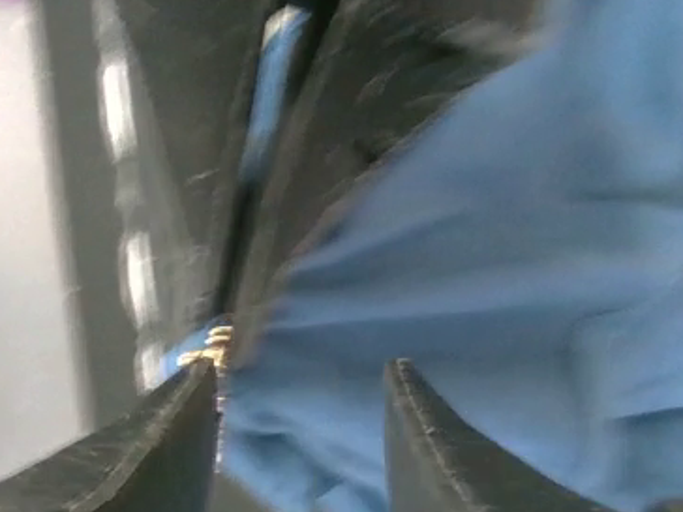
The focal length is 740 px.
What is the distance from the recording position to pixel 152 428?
102mm

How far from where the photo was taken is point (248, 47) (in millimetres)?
93

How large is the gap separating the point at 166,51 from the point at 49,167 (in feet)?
1.31

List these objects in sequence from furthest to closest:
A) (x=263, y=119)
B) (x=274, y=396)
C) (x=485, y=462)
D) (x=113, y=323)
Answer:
(x=113, y=323) → (x=274, y=396) → (x=263, y=119) → (x=485, y=462)

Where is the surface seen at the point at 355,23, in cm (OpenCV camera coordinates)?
(0.1, -2.5, 8.2)

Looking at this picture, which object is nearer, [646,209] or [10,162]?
[646,209]

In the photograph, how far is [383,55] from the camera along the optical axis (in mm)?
87

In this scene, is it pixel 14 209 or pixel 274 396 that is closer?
pixel 274 396

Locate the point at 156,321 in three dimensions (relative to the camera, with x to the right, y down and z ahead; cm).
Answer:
(-10.7, 3.8, 42.3)

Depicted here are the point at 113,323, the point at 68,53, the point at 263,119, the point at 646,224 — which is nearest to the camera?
the point at 263,119

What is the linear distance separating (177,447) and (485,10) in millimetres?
73

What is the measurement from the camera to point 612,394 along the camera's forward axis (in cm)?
29.2

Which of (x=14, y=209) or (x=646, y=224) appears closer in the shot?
(x=646, y=224)

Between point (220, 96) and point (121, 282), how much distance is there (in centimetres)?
35.0

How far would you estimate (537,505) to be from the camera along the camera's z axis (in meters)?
0.08

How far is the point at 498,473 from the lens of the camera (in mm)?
87

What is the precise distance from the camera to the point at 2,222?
0.47 meters

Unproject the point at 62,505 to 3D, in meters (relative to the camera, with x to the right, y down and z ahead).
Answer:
(-0.029, 0.026, 0.075)

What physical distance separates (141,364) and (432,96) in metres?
0.36

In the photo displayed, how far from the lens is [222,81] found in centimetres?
10.1

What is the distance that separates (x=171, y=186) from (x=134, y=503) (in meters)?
0.06

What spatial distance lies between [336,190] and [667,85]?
0.25 meters

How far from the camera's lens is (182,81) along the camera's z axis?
0.10m
